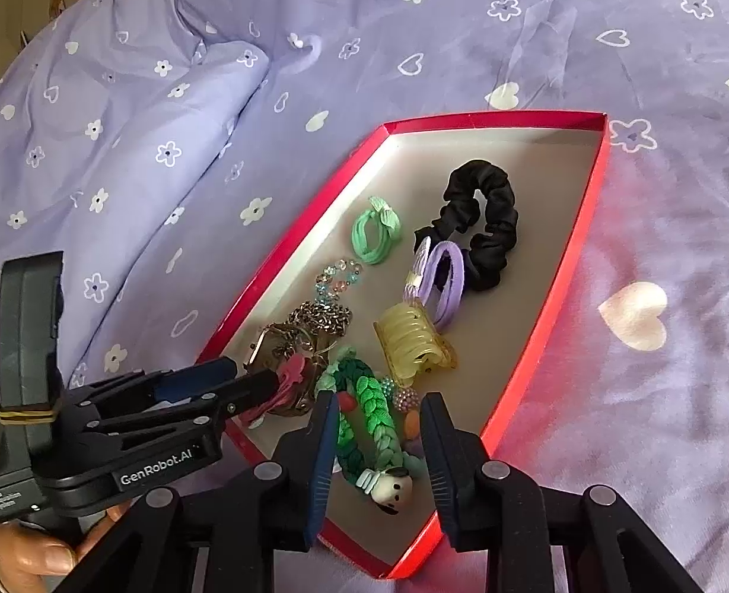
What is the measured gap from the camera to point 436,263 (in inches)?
7.35

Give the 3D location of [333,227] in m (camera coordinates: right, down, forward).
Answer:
(-0.027, -0.060, 0.312)

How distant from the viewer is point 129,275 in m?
0.49

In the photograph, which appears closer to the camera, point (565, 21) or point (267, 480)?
point (267, 480)

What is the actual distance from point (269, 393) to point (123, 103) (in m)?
0.76

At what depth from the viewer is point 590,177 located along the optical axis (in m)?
0.16

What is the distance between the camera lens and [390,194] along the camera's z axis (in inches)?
11.68

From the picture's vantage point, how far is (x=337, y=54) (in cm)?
49.0

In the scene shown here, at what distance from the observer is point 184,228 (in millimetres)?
488

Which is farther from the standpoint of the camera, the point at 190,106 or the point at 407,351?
the point at 190,106

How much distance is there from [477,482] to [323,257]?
0.24 meters

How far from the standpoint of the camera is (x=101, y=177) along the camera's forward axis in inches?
19.60

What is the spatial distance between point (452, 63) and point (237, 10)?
19.26 inches

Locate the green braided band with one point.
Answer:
[375,416]

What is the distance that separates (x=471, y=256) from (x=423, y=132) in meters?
0.17

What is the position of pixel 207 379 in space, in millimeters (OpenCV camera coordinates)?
(-103, 54, 219)

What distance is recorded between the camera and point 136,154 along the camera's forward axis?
49.8cm

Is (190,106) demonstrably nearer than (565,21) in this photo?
No
